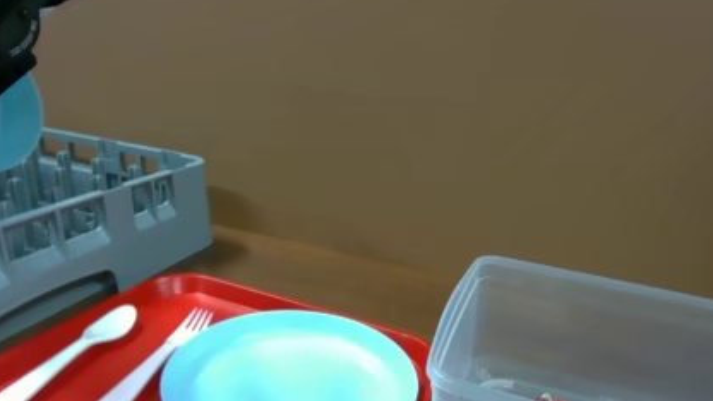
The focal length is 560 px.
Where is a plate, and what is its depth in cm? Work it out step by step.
Pixel: (290, 384)
Edge pixels: (161, 392), (417, 392)
Size in pixels = 417 - 161 = 256 px
True size ~ 17.8 cm
Distance from the camera = focal length * true size / size in pixels = 560 * 17.8 / 256 = 38.9 cm
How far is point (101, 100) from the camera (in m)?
0.728
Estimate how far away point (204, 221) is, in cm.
64.7
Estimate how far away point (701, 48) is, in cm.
47.8
